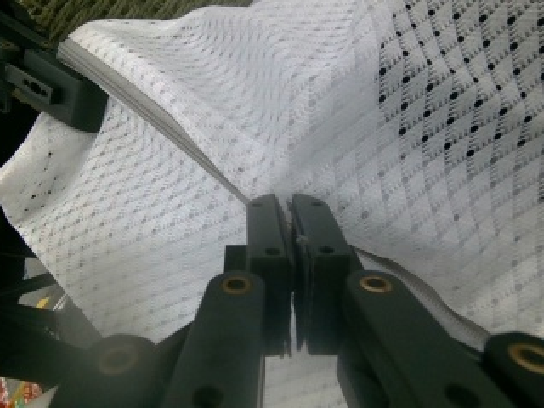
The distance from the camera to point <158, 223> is 5.4 in.
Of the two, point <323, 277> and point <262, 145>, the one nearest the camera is point <323, 277>.
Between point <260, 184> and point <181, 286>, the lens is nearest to point <260, 184>.
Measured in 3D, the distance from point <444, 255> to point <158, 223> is 4.0 in.
